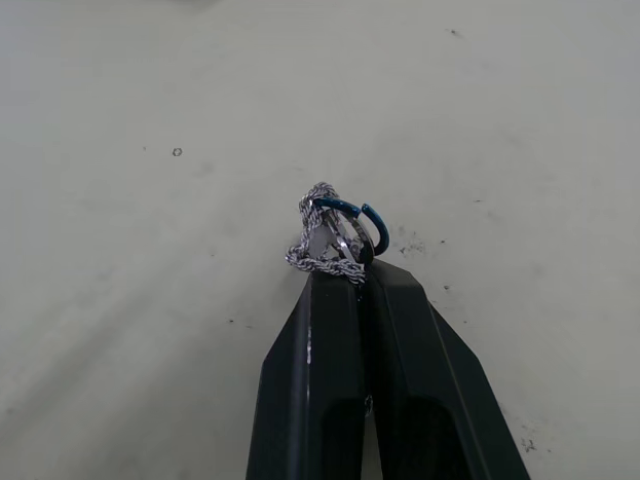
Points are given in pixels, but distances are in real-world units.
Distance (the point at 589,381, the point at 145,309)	10.4 cm
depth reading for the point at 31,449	8.1 cm
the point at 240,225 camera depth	10.9 cm
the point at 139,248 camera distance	10.6 cm
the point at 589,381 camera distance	8.9 cm
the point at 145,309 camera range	9.7 cm
